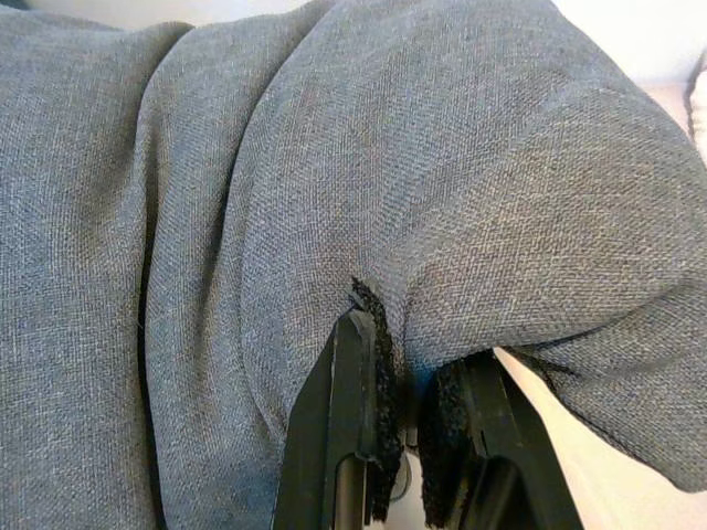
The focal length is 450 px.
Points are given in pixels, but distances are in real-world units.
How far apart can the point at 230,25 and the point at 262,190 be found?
0.258 ft

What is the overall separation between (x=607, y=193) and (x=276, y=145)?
0.254 feet

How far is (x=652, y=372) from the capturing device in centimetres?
7.9

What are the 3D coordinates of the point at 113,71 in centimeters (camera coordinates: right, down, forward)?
(-6.9, -5.6, 13.1)

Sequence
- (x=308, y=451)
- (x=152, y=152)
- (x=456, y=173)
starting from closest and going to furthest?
1. (x=308, y=451)
2. (x=456, y=173)
3. (x=152, y=152)

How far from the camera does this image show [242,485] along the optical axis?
3.96 inches

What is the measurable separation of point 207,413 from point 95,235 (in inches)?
1.93

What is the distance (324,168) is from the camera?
0.113 meters

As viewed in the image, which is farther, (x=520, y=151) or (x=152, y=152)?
(x=152, y=152)

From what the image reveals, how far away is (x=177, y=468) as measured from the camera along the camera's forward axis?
0.098 metres

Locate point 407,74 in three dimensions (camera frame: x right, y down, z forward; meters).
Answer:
(0.015, -0.049, 0.116)

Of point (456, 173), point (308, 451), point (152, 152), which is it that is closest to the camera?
point (308, 451)

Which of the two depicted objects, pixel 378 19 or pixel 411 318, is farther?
pixel 378 19

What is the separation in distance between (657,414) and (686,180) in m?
0.042

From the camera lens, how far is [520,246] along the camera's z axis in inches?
2.94

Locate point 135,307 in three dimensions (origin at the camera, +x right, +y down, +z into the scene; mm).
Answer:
(-50, 11, 104)

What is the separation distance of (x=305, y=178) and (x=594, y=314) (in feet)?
0.232

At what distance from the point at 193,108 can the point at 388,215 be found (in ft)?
0.230

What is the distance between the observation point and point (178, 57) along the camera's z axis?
5.49 inches

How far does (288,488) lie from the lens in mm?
63

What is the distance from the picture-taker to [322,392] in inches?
2.96

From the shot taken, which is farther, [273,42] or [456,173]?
[273,42]

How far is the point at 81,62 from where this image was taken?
12.8cm
